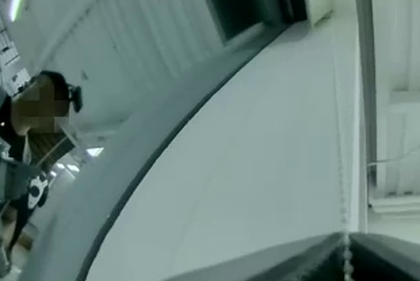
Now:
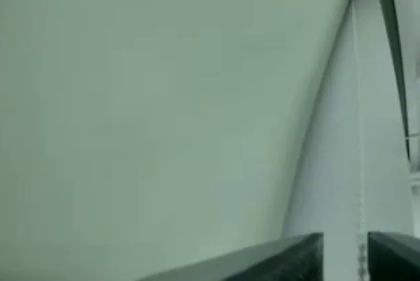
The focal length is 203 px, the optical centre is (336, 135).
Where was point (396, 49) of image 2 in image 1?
[370, 74]
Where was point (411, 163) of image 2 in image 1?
[377, 190]
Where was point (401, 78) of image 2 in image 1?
[372, 103]
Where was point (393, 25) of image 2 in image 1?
[370, 49]
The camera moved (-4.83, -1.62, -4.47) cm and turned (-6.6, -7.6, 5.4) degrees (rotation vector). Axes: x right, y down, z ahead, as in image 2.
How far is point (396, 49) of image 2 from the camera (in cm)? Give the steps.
Same point in image 1: (370, 74)
Lens distortion: too large to triangulate
Depth by eye ≈ 140.7 cm
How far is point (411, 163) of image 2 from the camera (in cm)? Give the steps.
Same point in image 1: (377, 190)
Lens distortion: small
Corrected for the turn = (377, 190) rotated by (6.6, 7.6, -5.4) degrees = (409, 162)
Shift in x = 409 − 411 = -2 px, too small to triangulate
Depth by eye ≈ 227.3 cm
